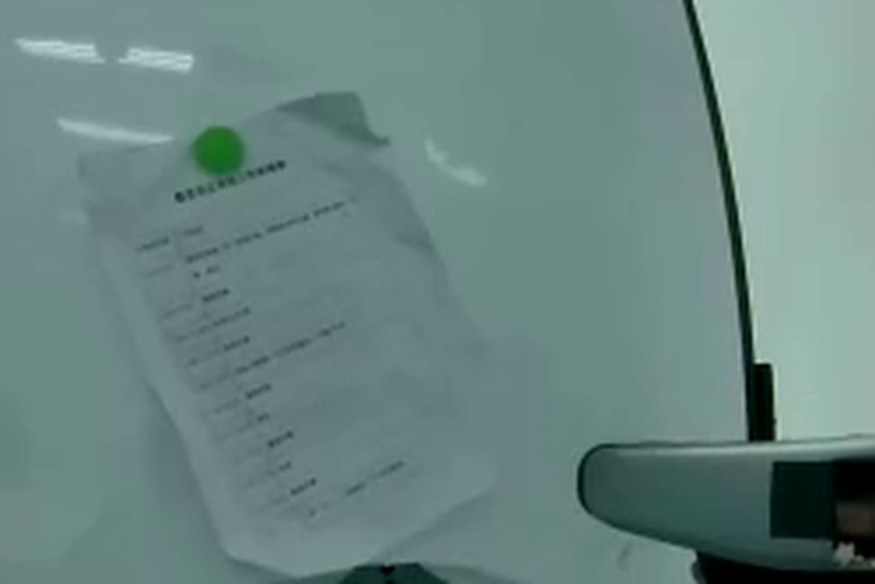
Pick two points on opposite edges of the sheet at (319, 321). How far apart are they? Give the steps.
Physical size ≈ 20.9 cm
Edge pixels: (158, 392), (444, 267)
Size in the image = √((444 - 158)² + (392 - 267)²) = 312 px
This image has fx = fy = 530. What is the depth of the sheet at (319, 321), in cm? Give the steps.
Distance = focal length · physical size / size in the image = 530 · 20.9 / 312 = 35.5 cm
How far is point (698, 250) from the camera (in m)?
0.498
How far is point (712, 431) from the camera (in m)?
0.465
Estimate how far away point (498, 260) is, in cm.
39.9
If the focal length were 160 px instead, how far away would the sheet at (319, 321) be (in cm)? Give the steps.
Distance = focal length · physical size / size in the image = 160 · 20.9 / 312 = 10.7 cm
